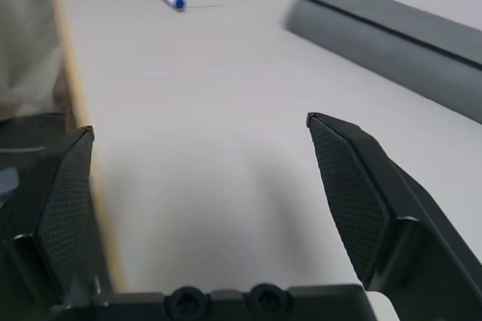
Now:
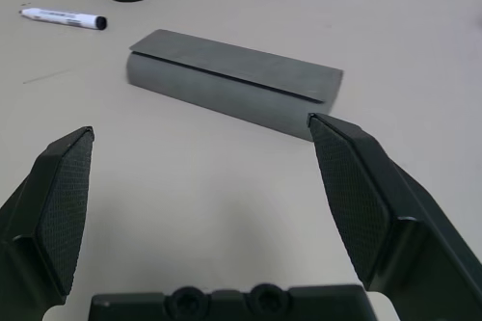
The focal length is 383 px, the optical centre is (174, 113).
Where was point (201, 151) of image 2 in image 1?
[358, 112]
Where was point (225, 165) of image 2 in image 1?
[383, 131]
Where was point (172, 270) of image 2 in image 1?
[314, 215]
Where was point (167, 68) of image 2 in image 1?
[338, 19]
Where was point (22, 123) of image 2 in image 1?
[175, 44]
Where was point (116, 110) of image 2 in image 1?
[269, 52]
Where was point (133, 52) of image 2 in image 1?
out of view
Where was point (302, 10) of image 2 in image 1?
out of view
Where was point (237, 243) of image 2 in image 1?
hidden
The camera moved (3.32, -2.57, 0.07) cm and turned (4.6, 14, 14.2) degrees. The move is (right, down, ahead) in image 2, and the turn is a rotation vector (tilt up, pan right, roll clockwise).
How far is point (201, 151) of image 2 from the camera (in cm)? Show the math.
Same point in image 1: (358, 112)
Lens distortion: small
With the camera's turn undone = (358, 112) rotated by (-4.6, -14, -14.2) degrees = (252, 111)
Parallax in x = 252 - 201 = 51 px
Pixels from centre = 252 - 174 = 78 px
Depth = (focal length * move right - pixels from centre * move ahead) / parallax = (383 * 3.32 - 78 * 0.07) / 51 = (1271.56 - 5.46) / 51 = 1266.1 / 51 = 24.8 cm
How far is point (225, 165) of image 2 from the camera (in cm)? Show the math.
Same point in image 1: (383, 131)
Lens distortion: small
With the camera's turn undone = (383, 131) rotated by (-4.6, -14, -14.2) degrees = (277, 122)
Parallax in x = 277 - 225 = 52 px
Pixels from centre = 277 - 174 = 103 px
Depth = (focal length * move right - pixels from centre * move ahead) / parallax = (383 * 3.32 - 103 * 0.07) / 52 = (1271.56 - 7.21) / 52 = 1264.35 / 52 = 24.3 cm
